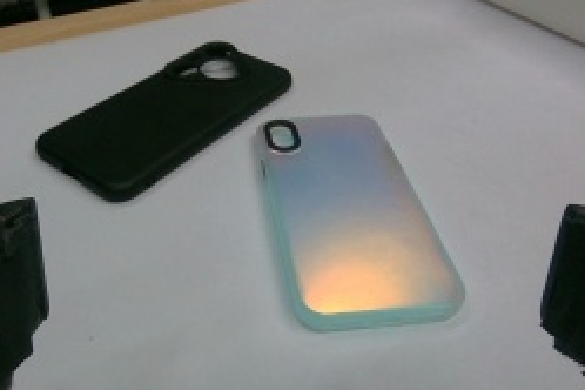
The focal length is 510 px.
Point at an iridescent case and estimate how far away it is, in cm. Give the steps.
Pixel: (353, 222)
Edges: (273, 241), (422, 204)
Size in the image = √((422 - 273)² + (241 - 204)²) = 154 px
Actual size ≈ 7.9 cm
Depth = focal length × actual size / size in the image = 510 × 7.9 / 154 = 26.2 cm
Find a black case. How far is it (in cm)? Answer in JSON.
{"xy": [160, 120], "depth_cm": 30.7}
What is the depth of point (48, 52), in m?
0.392
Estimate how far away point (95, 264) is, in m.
0.236
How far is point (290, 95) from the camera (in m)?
0.350
